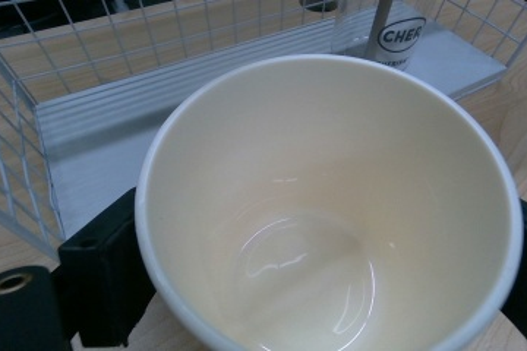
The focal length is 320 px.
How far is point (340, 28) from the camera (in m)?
0.257
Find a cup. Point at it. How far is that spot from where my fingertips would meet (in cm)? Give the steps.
Where the fingertips would meet: pixel (306, 196), depth ≈ 11.4 cm
Cup: pixel (328, 205), depth ≈ 13.9 cm
Ahead = object depth - fingertip depth = 13.9 - 11.4 = 2.5 cm
Right of the fingertips ≈ 1.2 cm
Down from the fingertips ≈ 0.6 cm
Total distance = √(ahead² + right² + down²) = √(2.5² + 1.2² + 0.6²) = 2.8 cm
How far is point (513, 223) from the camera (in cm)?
6.6
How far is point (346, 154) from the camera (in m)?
0.116
